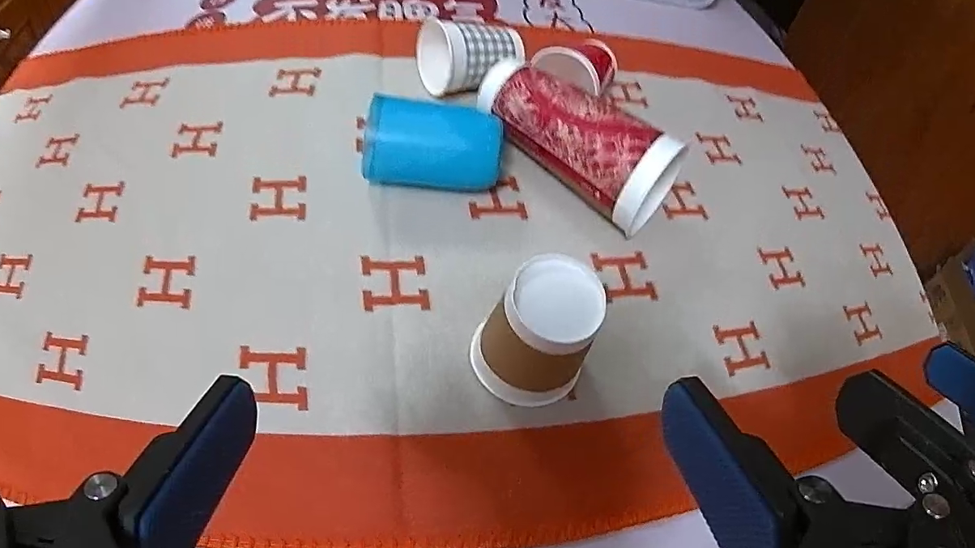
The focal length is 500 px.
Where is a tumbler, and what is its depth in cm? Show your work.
Position in the image: (434, 154)
Edges: (363, 137), (503, 152)
Apparent size = sqrt((503 - 363)**2 + (152 - 137)**2) = 141 px
Physical size ~ 11.0 cm
Depth = focal length * physical size / apparent size = 500 * 11.0 / 141 = 39.0 cm
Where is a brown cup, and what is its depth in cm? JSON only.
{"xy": [539, 334], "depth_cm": 26.5}
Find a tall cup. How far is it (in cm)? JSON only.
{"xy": [586, 148], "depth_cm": 38.1}
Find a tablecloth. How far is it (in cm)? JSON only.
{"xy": [133, 213], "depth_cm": 38.1}
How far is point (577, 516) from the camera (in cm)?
28.4
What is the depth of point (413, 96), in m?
0.49
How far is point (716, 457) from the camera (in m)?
0.09
